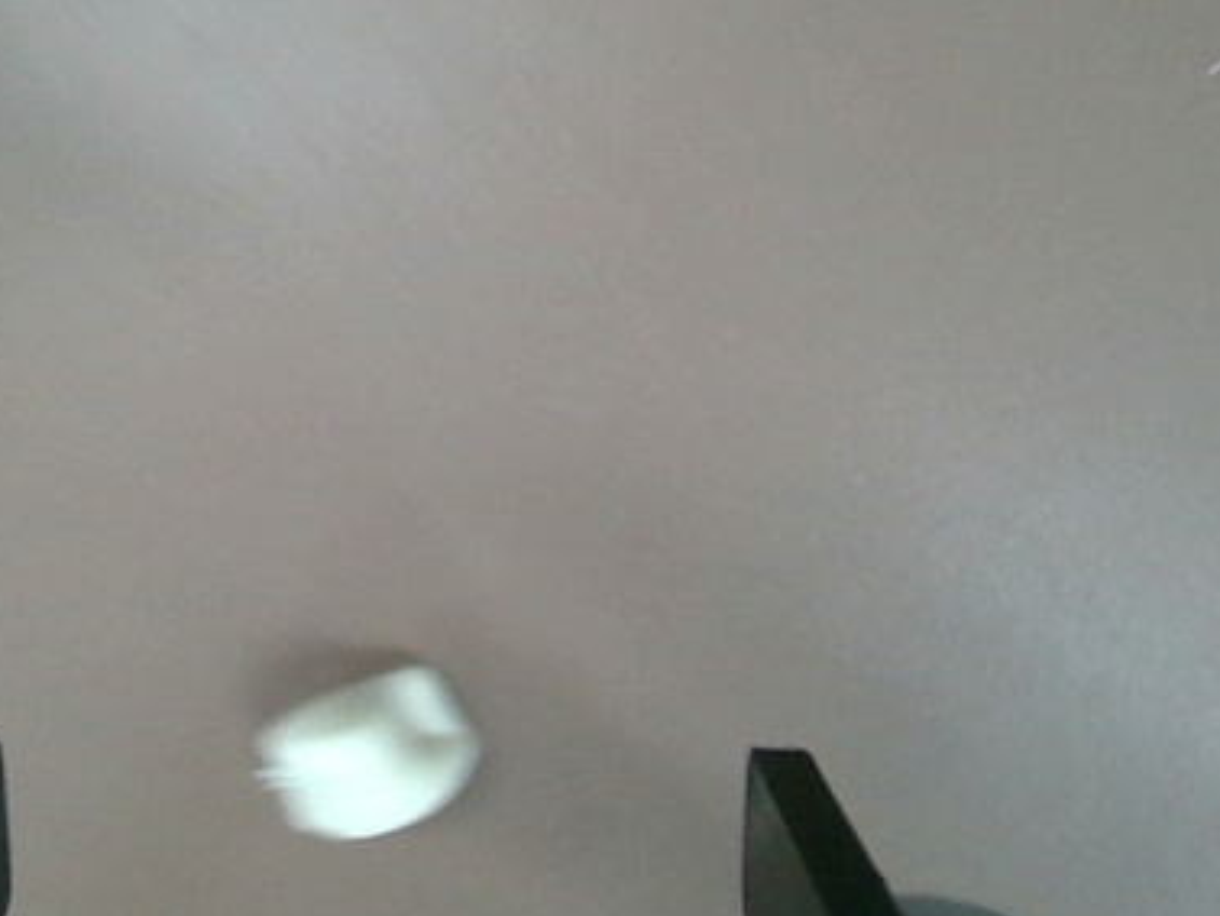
The bun seen at [370, 755] is roughly 0.065m across.
The camera sees the bun seen at [370, 755] at a depth of 0.388m.
